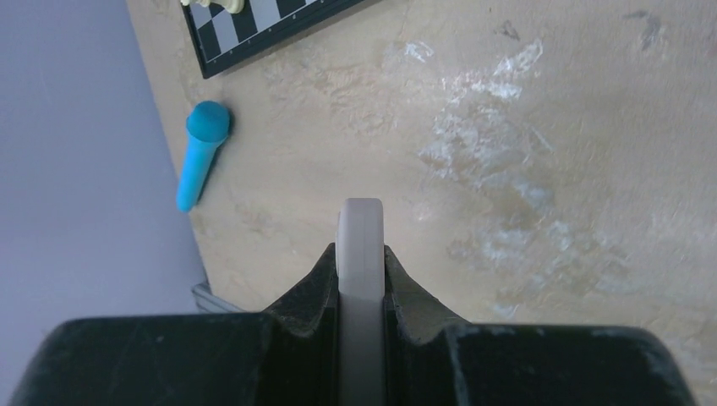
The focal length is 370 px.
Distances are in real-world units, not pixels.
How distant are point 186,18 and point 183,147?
0.214 m

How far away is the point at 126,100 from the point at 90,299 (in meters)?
0.332

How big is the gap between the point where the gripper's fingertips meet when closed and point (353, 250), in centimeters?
5.3

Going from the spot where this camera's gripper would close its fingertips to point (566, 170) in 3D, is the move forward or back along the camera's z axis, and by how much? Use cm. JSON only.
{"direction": "forward", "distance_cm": 8.2}

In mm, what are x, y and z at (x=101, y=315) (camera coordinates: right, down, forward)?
(-440, 178, 606)

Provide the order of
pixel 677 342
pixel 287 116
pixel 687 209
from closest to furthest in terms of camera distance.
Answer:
pixel 687 209
pixel 677 342
pixel 287 116

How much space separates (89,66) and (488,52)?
23.92 inches

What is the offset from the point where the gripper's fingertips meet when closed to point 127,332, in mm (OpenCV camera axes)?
(-20, -15, -115)

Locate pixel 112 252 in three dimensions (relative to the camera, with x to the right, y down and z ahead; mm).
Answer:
(-423, 74, 607)

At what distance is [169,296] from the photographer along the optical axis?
69.0 cm

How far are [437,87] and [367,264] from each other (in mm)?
207

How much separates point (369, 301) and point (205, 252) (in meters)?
0.623

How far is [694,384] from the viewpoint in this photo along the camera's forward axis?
223 mm

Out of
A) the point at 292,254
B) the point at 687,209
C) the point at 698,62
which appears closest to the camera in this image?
the point at 698,62

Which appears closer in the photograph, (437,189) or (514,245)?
(514,245)

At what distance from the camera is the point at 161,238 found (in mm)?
665

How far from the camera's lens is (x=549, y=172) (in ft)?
0.779

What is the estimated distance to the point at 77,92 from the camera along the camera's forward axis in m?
0.550

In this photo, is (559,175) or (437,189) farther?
(437,189)

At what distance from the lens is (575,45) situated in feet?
0.678

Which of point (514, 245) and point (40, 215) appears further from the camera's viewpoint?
point (40, 215)

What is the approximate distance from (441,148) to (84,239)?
1.941 feet

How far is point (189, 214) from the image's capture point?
0.630m

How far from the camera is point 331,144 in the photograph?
0.356 m

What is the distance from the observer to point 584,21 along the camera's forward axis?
20.0 cm

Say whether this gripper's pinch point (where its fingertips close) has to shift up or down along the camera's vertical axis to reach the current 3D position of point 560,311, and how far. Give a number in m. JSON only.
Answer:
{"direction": "down", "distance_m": 0.049}

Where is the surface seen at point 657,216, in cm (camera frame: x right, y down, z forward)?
(16.7, 0.5, 20.8)
